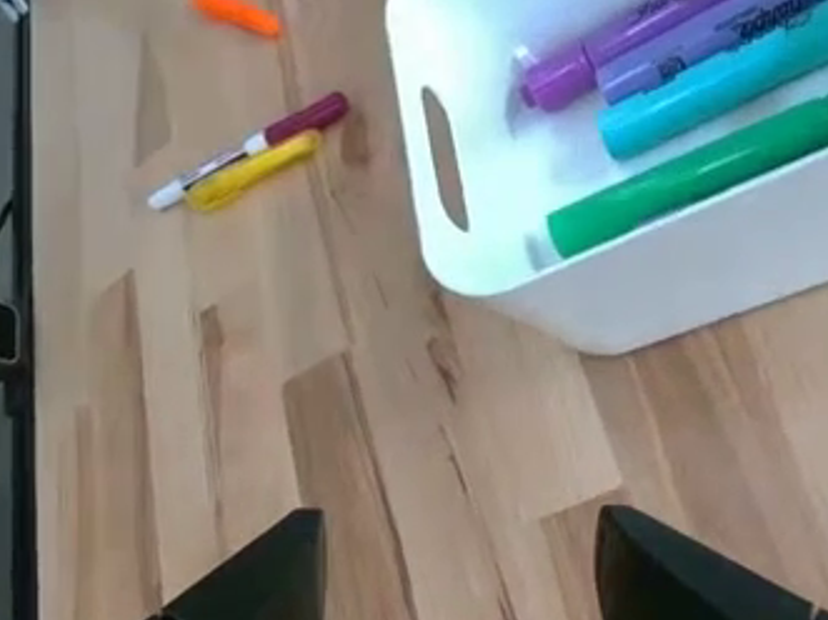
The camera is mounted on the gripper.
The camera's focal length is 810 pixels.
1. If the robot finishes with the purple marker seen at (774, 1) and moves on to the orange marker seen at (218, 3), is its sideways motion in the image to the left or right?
left
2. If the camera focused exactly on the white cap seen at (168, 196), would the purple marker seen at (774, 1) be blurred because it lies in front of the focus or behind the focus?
in front of the focus
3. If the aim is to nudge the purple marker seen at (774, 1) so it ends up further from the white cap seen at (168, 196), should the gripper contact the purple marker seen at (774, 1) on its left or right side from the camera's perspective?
left
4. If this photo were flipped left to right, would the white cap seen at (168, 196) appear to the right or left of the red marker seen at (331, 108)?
right
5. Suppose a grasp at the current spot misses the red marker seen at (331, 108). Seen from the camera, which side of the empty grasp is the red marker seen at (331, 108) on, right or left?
left
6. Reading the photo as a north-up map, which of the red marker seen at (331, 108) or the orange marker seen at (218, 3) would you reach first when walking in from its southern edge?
the red marker
